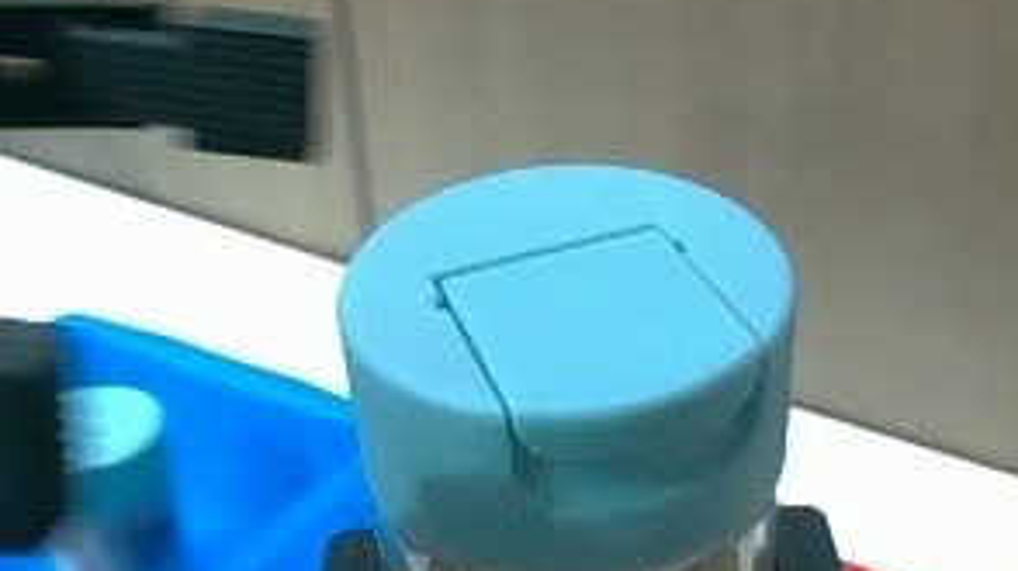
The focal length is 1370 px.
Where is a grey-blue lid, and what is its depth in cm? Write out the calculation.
Location: (566, 333)
Edges: (351, 375), (787, 375)
Size in pixels = 787 - 351 = 436 px
Physical size ≈ 4.0 cm
Depth = focal length · physical size / size in pixels = 1370 · 4.0 / 436 = 12.6 cm
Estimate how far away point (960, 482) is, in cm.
54.1
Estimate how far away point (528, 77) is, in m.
0.607
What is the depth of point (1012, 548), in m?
0.510
